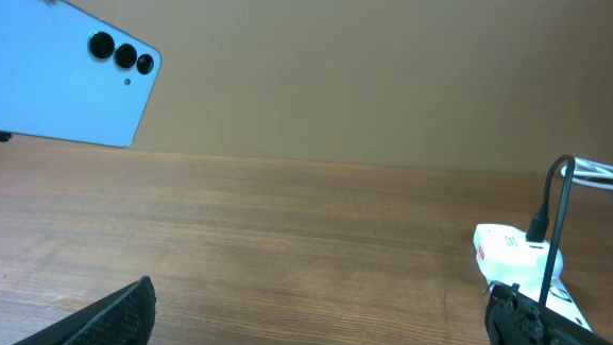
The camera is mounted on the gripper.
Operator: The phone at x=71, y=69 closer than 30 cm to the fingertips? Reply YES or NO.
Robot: YES
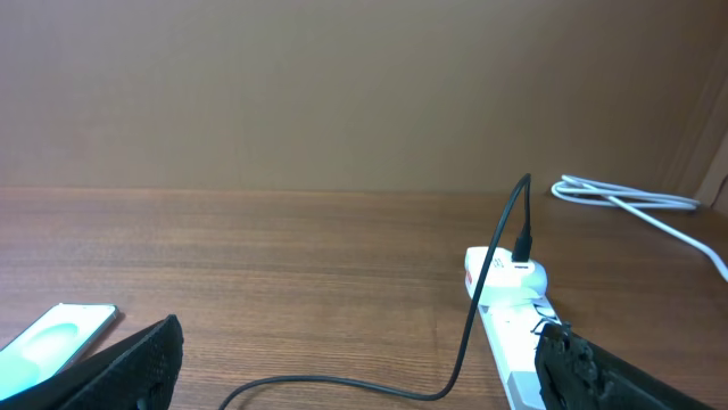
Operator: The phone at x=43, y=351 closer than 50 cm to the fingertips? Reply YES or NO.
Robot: YES
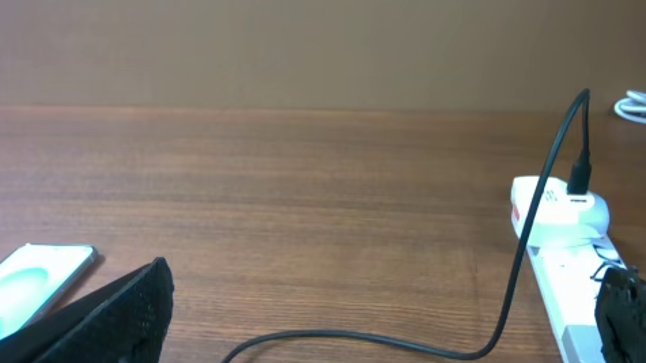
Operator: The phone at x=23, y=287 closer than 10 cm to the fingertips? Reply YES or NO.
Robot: NO
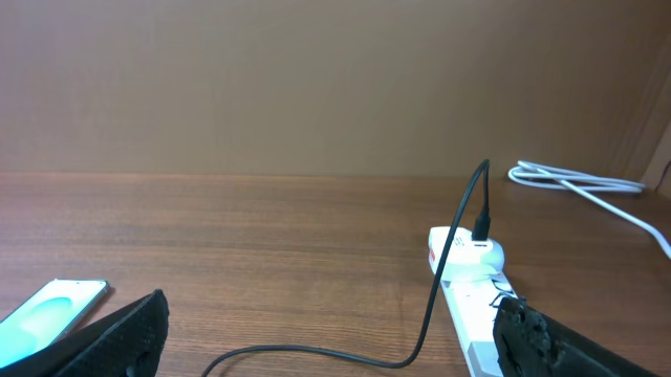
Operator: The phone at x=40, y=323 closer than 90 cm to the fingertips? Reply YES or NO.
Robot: YES
